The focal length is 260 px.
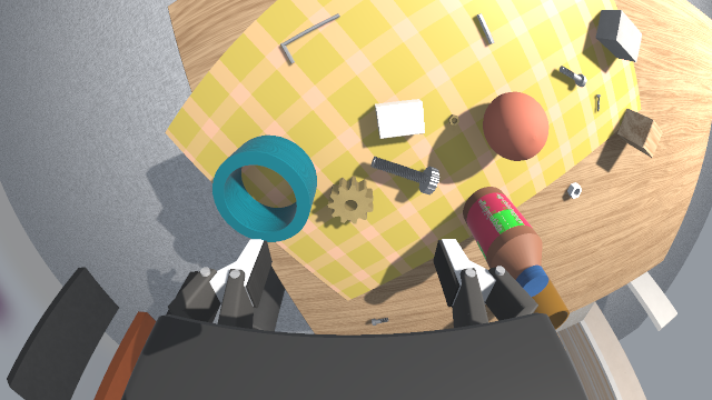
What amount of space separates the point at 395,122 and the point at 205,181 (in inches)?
42.29

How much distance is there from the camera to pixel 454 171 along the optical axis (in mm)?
275

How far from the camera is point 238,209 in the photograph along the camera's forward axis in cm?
26.3

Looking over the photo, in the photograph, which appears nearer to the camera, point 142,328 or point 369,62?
point 369,62

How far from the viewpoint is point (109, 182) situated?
1039 millimetres

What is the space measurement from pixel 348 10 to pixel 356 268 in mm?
306

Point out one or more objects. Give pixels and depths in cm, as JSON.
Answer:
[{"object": "block", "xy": [399, 118], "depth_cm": 23.1}, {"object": "bolt", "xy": [425, 179], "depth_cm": 25.9}, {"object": "ball", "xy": [515, 126], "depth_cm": 18.6}, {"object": "gear", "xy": [350, 206], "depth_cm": 28.5}, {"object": "bottle", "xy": [506, 238], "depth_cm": 21.3}, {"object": "hex key", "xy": [305, 32], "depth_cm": 20.1}]

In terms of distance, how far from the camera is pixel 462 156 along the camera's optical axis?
0.27 m

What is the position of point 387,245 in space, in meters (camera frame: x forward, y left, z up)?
(0.328, -0.040, -0.057)

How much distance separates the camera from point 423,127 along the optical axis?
0.23 m

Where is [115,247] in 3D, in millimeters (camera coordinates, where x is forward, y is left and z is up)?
(1304, 1723, -338)

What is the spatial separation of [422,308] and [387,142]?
28.7cm

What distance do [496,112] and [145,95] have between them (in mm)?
1267

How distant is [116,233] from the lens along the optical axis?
4.055 ft

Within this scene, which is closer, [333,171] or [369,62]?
[369,62]

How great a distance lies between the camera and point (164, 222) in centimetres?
116.8

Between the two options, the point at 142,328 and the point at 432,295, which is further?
the point at 142,328

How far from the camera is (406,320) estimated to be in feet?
1.38
